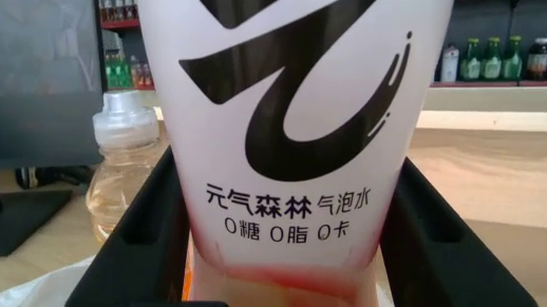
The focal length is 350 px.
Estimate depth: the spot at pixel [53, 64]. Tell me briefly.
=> About 17.5 inches from the camera.
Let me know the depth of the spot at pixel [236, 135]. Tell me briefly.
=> Looks like 2.6 inches.
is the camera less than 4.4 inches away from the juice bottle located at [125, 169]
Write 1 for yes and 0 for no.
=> 0
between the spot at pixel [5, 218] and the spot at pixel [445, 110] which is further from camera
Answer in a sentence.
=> The spot at pixel [5, 218], it's more distant.
